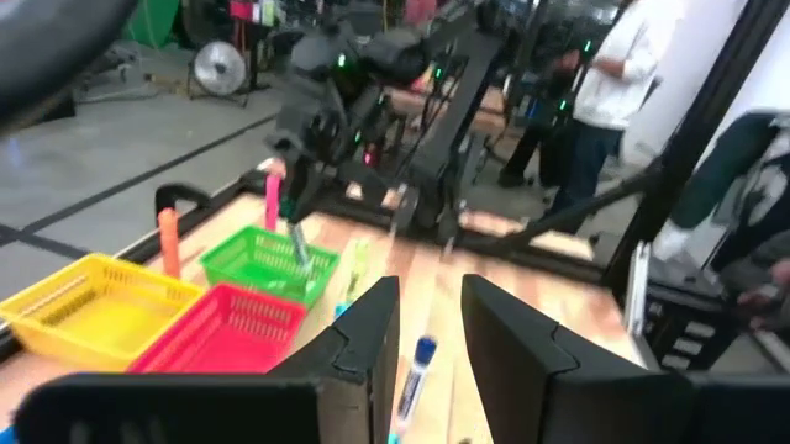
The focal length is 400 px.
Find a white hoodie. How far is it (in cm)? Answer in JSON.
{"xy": [610, 98], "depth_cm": 189.8}
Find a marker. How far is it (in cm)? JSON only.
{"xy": [426, 344], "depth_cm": 35.6}
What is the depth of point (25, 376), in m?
0.38
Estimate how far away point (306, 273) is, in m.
0.57
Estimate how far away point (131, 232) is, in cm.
196.0
